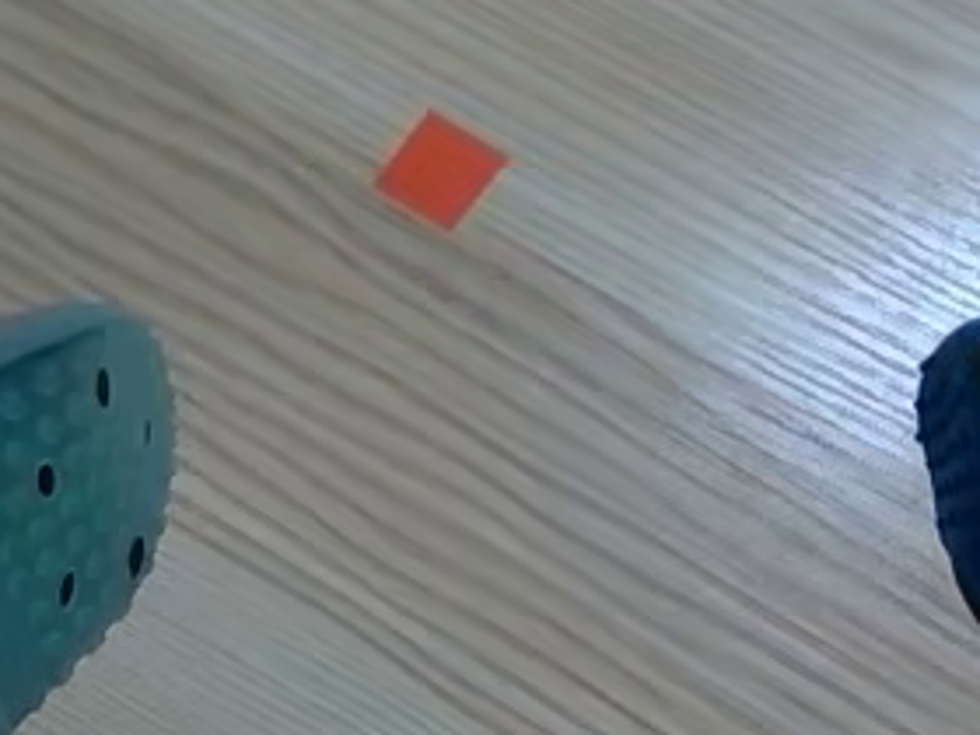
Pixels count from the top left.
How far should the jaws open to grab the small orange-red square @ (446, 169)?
0.8 in
